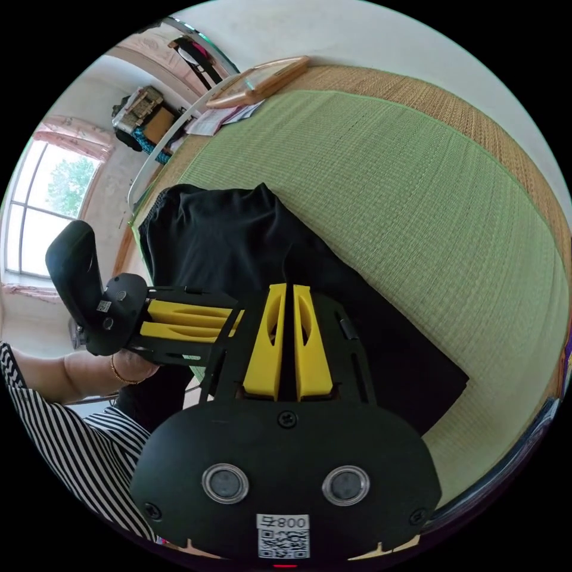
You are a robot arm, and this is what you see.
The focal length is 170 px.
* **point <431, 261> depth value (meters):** 0.187
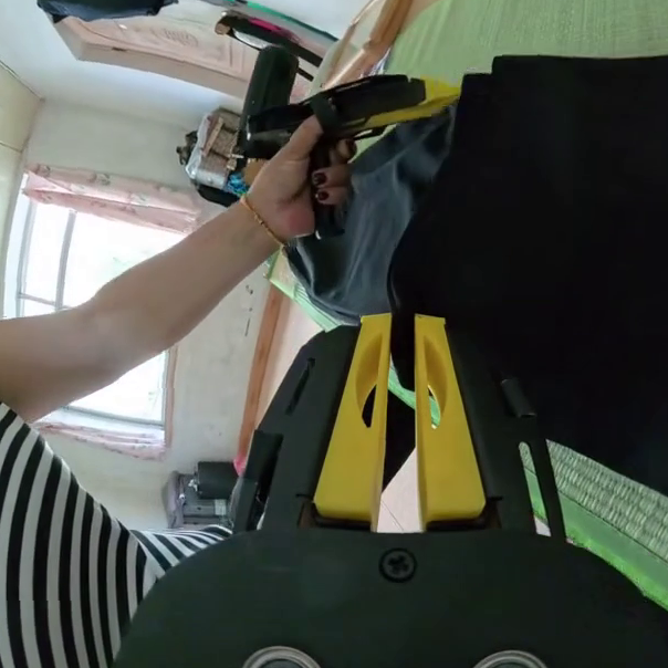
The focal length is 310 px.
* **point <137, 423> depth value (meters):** 3.546
